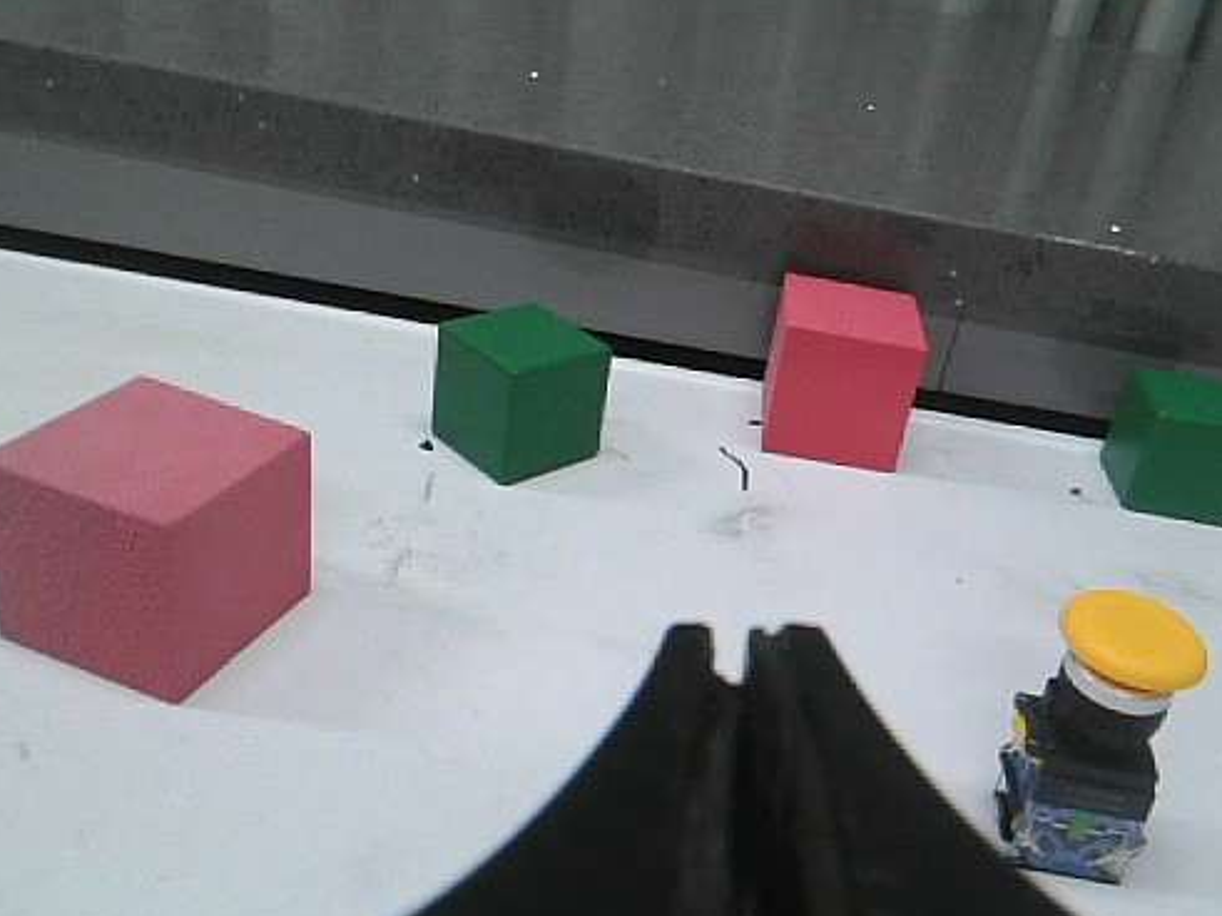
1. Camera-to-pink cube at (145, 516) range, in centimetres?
Its depth is about 30.9 cm.
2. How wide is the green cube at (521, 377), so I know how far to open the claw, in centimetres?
Just about 6.3 cm.
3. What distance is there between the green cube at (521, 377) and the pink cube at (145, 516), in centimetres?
Estimated: 15.4 cm.
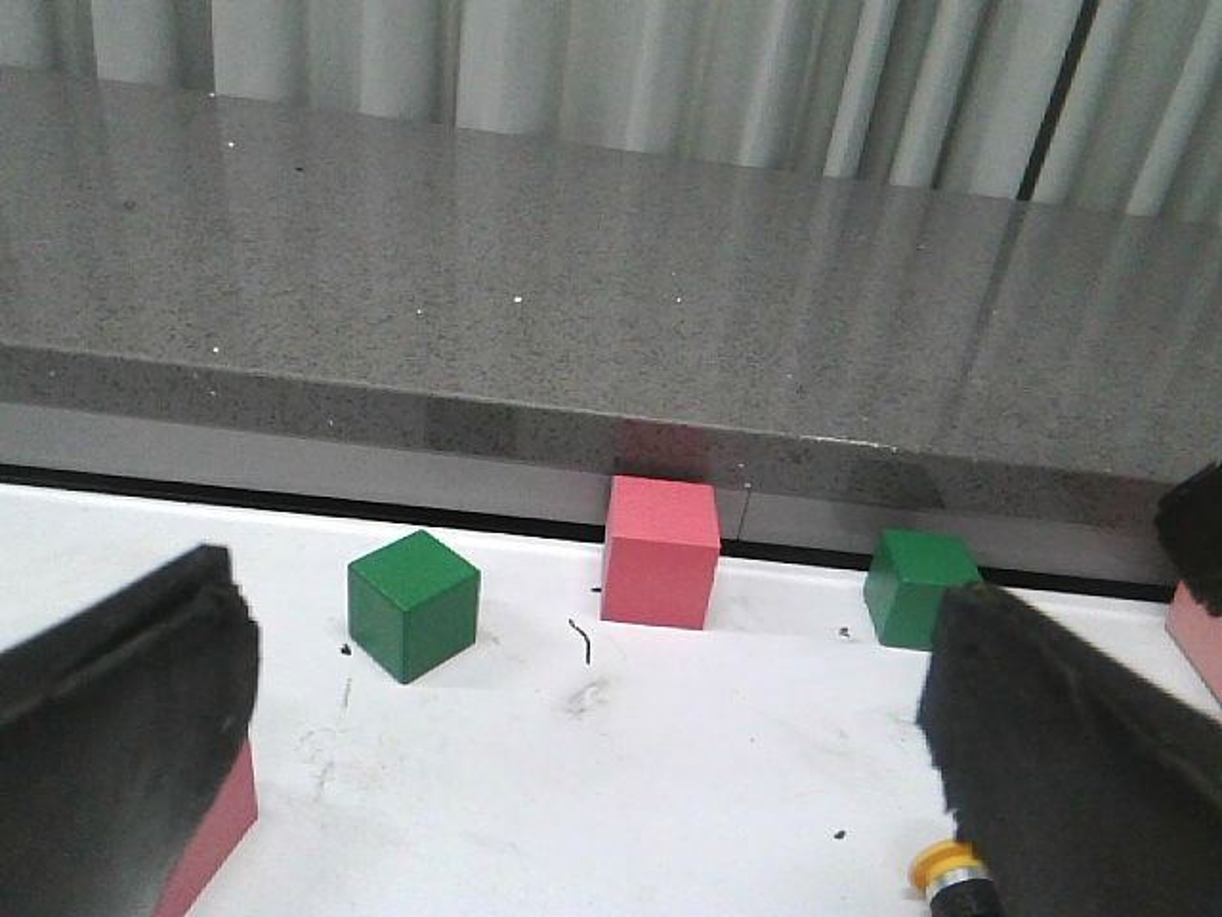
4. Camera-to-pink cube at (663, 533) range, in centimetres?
Its depth is about 50.5 cm.
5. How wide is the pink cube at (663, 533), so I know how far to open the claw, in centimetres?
Just about 6.0 cm.
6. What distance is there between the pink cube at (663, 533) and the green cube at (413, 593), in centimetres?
Estimated: 13.5 cm.
